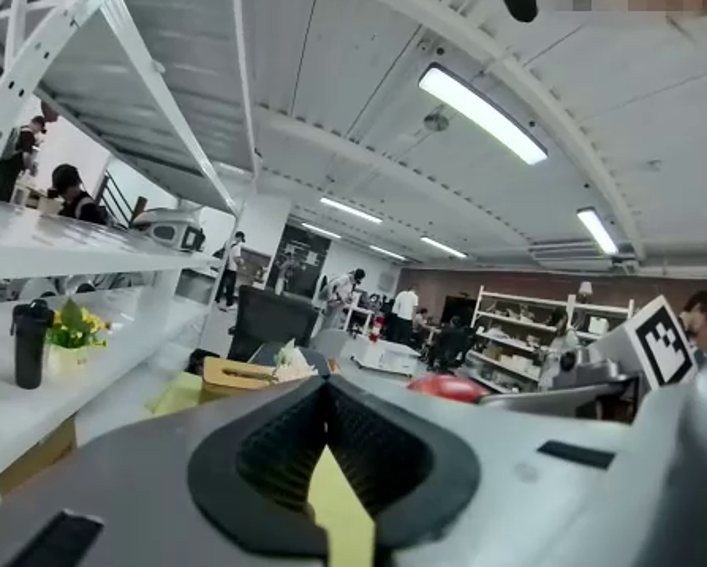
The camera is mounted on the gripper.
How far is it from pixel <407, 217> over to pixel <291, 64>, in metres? Approximately 3.599 metres.
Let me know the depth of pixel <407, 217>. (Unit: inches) Approximately 187.0 inches.
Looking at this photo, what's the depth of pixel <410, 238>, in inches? Approximately 199.8 inches.
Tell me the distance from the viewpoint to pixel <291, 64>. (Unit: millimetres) Approximately 1599 millimetres.
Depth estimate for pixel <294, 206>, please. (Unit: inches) Approximately 206.9 inches.
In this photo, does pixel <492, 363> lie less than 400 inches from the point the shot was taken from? Yes.
